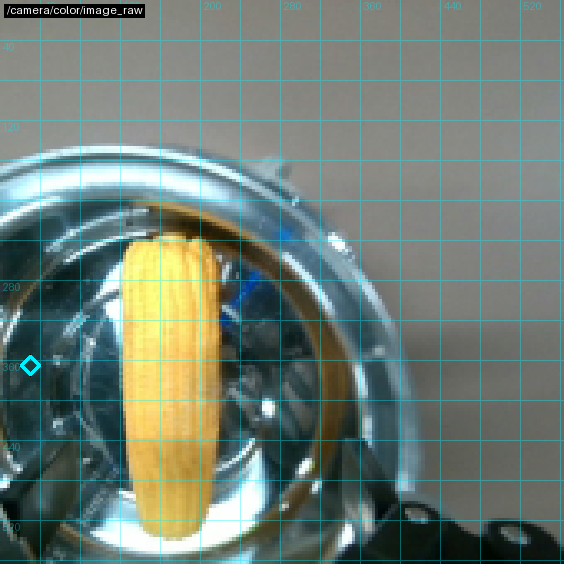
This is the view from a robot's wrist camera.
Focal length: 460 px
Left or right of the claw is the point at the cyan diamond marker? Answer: left
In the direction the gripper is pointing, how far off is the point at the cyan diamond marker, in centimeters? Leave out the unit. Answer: 10.1
